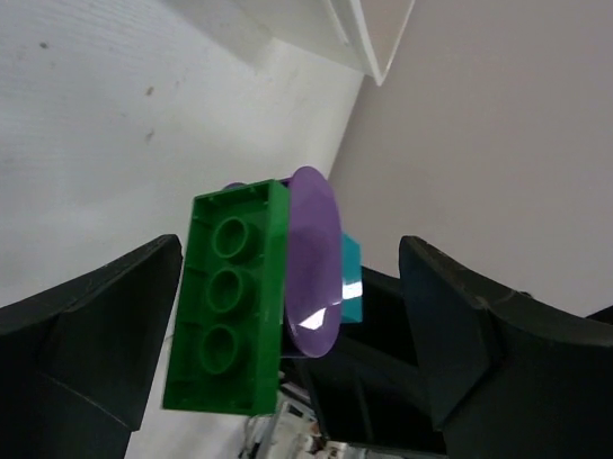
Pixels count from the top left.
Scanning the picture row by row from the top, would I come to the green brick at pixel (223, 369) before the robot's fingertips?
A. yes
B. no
B
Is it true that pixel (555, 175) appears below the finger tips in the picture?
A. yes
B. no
B
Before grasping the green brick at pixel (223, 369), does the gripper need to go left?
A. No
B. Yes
B
